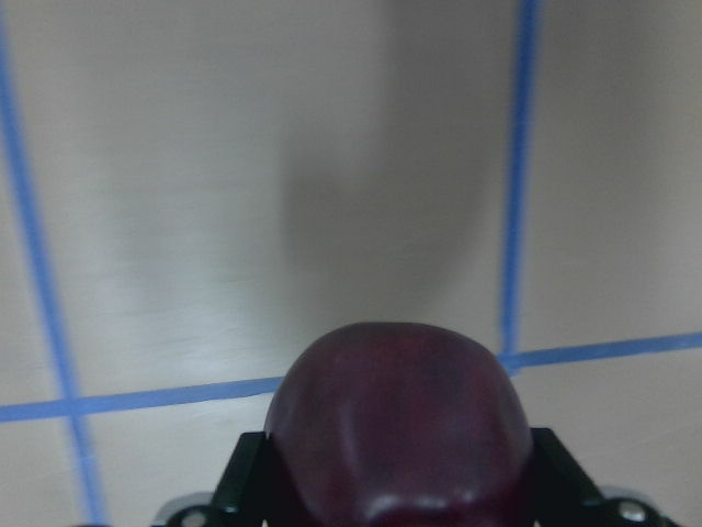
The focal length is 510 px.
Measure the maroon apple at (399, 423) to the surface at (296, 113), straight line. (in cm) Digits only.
16.2
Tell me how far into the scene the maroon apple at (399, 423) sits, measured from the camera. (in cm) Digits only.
13.6
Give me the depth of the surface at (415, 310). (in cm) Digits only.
27.9
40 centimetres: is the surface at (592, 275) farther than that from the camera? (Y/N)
N
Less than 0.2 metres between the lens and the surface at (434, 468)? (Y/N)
Y
